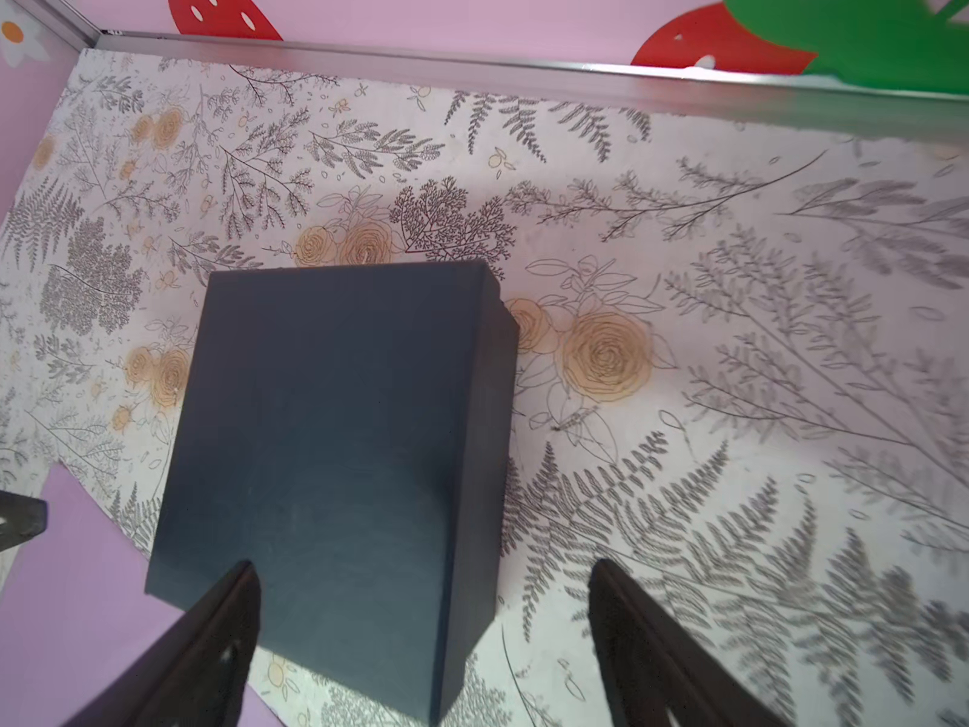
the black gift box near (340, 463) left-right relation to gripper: left
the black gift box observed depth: 13.9 centimeters
